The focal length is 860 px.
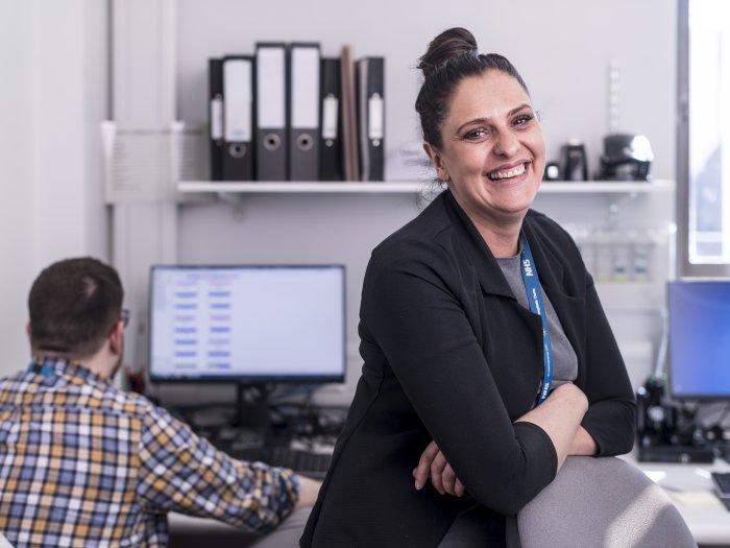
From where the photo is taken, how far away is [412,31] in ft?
8.93

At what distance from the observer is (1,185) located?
2168mm

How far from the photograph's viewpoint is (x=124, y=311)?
6.82ft

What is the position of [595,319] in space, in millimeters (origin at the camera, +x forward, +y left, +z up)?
(1411, -377, -75)

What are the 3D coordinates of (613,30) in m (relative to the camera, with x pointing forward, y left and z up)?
(2.69, -0.77, 0.76)

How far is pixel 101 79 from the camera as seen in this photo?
2697 millimetres

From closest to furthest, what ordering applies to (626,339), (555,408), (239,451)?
(555,408) < (239,451) < (626,339)

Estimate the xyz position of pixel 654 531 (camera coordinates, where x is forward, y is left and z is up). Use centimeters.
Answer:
(108, -36, -32)

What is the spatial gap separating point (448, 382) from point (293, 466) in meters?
1.17

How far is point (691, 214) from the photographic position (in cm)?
280

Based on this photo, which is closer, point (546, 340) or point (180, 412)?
point (546, 340)

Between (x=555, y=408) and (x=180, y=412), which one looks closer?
(x=555, y=408)

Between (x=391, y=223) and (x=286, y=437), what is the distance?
763mm

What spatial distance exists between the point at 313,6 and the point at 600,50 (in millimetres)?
911

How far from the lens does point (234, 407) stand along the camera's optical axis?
273 cm

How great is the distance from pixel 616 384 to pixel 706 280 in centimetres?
126

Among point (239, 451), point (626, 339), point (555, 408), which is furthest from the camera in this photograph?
point (626, 339)

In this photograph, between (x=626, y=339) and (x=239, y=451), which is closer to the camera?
(x=239, y=451)

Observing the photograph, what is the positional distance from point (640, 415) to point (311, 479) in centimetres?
95

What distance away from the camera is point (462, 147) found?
1.28 m

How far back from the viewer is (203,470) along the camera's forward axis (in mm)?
1803

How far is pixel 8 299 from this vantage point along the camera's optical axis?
2.23m

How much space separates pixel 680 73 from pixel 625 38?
0.74ft
